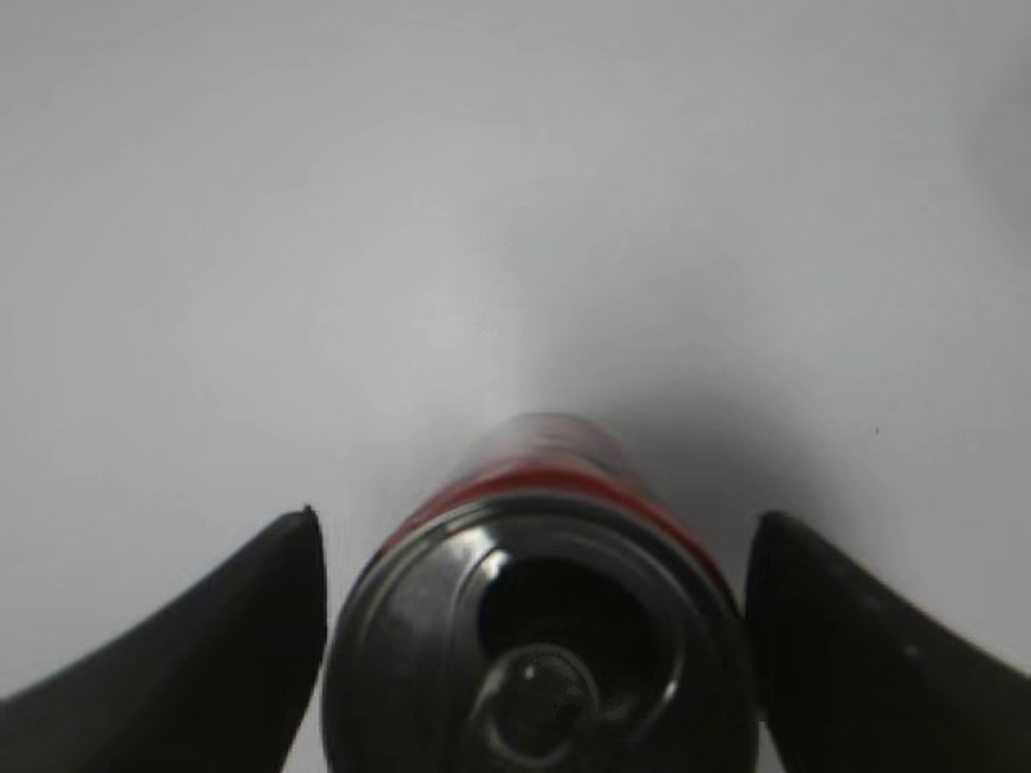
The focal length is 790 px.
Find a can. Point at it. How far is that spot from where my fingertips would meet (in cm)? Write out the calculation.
Where the fingertips would meet: pixel (530, 568), depth: about 12.0 cm
Can: pixel (538, 624), depth: about 10.1 cm
Ahead = object depth - fingertip depth = 10.1 - 12.0 = -1.9 cm
Right of the fingertips: about 0.1 cm
Down from the fingertips: about 0.2 cm
Total distance = sqrt(ahead^2 + right^2 + down^2) = sqrt((-1.9)^2 + 0.1^2 + 0.2^2) = 1.9 cm
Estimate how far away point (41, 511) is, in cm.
25.2
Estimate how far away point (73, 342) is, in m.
0.25
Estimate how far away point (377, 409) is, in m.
0.25
